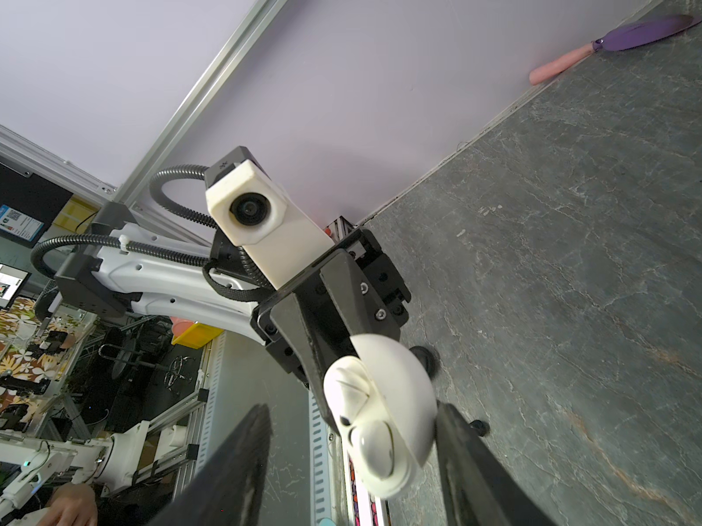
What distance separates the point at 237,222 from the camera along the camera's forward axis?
160 millimetres

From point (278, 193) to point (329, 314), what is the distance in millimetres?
80

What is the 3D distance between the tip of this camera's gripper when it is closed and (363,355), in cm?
2.3

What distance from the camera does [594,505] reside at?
0.903 feet

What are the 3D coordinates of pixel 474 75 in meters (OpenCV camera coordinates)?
(0.225, -0.321, 0.528)

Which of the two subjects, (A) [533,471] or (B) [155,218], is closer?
(A) [533,471]

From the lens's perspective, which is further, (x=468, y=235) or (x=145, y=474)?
(x=145, y=474)

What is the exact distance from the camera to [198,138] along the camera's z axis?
0.554 metres

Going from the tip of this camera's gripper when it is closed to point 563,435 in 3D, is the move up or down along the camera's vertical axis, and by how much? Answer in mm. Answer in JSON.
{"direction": "down", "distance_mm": 118}

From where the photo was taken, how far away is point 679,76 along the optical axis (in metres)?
0.375

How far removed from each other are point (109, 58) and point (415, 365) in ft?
2.064

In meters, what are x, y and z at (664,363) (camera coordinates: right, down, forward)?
(0.297, 0.089, 0.282)

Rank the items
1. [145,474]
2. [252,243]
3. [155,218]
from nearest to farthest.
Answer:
[252,243]
[155,218]
[145,474]

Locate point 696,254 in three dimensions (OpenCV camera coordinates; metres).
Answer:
(0.349, -0.008, 0.298)

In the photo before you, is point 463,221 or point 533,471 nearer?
point 533,471

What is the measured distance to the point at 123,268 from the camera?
31.8 cm

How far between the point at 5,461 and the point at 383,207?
1015 millimetres

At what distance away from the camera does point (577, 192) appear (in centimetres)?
39.9

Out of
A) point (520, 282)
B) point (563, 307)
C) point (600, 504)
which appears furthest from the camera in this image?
point (520, 282)

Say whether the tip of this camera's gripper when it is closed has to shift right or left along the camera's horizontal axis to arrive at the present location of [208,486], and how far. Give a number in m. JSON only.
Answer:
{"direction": "left", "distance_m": 0.030}

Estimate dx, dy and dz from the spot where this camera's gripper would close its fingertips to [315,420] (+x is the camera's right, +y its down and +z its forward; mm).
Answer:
(-61, 210, 431)

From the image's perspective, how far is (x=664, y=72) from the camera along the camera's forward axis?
15.30 inches

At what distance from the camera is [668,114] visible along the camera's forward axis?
36.6cm

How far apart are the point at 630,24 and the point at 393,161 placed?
16.23 inches

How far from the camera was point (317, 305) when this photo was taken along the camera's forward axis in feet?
0.629

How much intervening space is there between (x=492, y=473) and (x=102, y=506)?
1173mm

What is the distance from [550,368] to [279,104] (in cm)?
55.5
